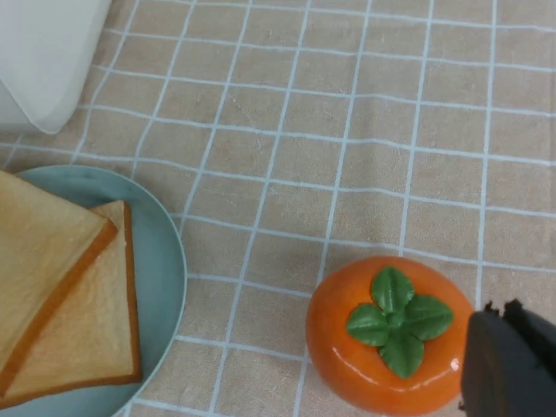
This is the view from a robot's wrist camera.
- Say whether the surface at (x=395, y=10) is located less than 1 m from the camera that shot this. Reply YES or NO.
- YES.
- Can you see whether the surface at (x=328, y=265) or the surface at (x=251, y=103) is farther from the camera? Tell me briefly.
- The surface at (x=251, y=103), by depth.
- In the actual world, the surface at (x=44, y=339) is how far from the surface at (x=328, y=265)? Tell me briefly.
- Somewhere around 0.174 m.
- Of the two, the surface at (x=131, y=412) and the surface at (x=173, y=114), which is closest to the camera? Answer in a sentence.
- The surface at (x=131, y=412) is the nearer one.
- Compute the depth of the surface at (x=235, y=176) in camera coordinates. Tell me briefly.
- 0.393 m.
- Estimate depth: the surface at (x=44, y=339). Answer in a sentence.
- I'd estimate 0.323 m.
